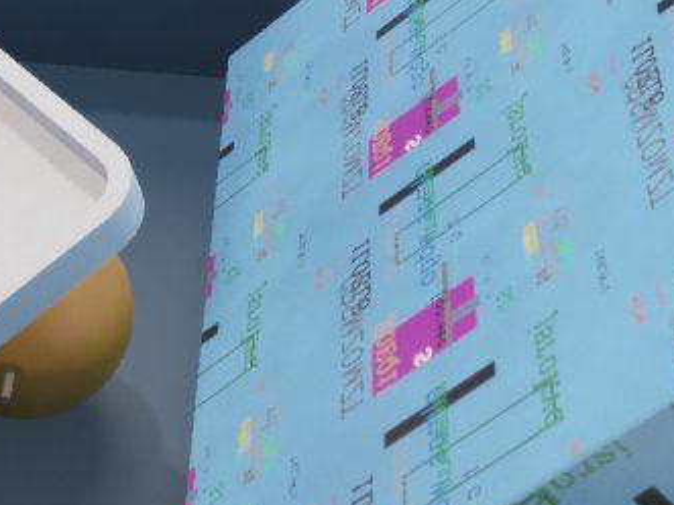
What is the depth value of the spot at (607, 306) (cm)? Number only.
42.9
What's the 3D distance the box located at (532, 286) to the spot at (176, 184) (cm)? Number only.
25.1
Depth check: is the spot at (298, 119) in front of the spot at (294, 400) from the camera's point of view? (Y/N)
N.
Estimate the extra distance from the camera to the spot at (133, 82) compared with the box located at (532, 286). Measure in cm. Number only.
27.9
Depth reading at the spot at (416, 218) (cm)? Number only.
51.7
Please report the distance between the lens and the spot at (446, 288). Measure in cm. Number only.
48.3
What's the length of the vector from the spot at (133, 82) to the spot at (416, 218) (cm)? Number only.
24.4
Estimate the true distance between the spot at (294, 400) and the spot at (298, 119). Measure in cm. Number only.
13.7
